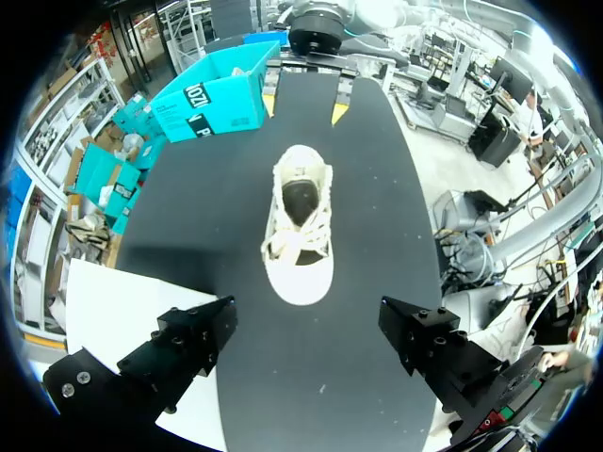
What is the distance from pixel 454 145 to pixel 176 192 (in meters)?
2.243

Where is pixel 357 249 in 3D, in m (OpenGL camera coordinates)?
(0.080, -0.028, -0.315)

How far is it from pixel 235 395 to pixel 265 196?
0.351 m

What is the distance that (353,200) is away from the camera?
1.155 feet

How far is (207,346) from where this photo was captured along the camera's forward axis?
0.065 meters

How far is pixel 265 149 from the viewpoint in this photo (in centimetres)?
40.8

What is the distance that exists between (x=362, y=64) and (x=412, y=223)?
278.6 centimetres

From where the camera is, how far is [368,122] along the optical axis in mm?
451

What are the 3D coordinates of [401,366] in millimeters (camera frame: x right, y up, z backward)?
(149, -213, -236)

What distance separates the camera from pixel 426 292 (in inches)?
11.15

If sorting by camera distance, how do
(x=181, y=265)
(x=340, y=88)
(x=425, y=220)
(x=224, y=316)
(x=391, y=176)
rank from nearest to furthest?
(x=224, y=316) → (x=340, y=88) → (x=181, y=265) → (x=425, y=220) → (x=391, y=176)

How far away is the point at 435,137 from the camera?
4.928ft

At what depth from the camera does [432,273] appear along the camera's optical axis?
0.295 metres

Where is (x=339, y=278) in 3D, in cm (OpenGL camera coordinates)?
(4.9, -7.1, -29.6)

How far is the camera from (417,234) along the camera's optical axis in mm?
325

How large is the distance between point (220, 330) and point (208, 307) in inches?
0.47

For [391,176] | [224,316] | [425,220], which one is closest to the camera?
[224,316]

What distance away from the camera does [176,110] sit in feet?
1.125

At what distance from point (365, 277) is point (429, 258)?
0.424ft

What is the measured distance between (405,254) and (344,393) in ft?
0.812

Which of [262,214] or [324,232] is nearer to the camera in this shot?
[324,232]

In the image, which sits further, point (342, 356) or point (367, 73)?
point (367, 73)

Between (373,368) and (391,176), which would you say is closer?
(373,368)
